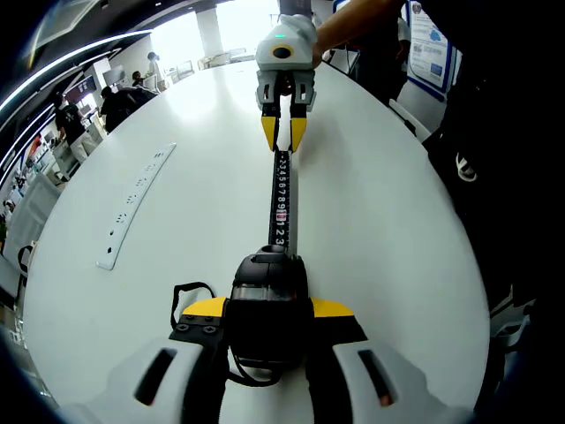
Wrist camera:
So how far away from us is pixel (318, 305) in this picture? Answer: 9.5 cm
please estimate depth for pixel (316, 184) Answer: 25.4 cm
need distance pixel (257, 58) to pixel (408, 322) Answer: 37.2 cm
